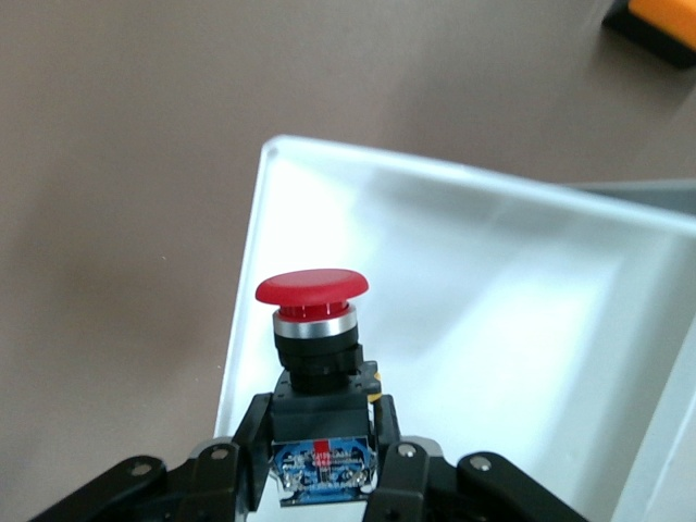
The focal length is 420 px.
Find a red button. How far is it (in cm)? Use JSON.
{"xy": [318, 294], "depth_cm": 14.0}
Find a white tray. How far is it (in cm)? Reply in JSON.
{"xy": [527, 309], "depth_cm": 27.7}
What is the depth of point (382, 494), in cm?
9.1
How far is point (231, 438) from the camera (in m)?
0.126
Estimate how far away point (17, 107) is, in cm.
33.9
